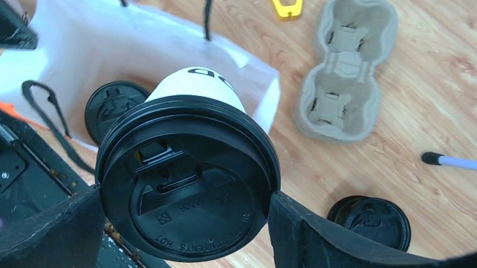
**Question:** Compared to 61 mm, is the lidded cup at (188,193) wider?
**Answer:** yes

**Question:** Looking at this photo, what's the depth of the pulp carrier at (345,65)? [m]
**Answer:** 0.431 m, roughly.

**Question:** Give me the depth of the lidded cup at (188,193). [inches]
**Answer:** Depth: 5.5 in.

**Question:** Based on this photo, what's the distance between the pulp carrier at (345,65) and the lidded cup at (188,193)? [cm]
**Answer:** Estimated: 38.5 cm.

